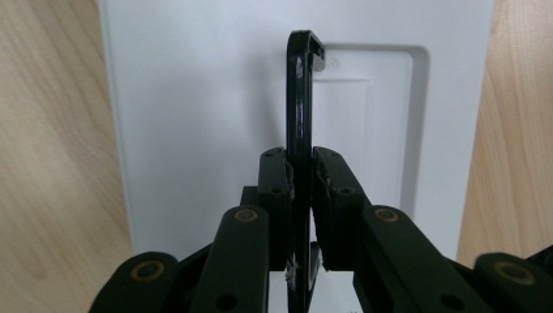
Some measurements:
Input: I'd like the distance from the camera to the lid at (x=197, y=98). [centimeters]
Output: about 14.5cm
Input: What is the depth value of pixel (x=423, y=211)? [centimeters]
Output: about 18.5cm
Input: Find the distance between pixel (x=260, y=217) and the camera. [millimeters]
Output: about 70mm
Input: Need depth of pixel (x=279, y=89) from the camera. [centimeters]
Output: about 15.0cm
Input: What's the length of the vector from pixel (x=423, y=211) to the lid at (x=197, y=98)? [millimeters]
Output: about 157mm
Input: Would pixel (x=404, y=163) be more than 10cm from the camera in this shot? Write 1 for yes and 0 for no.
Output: 1
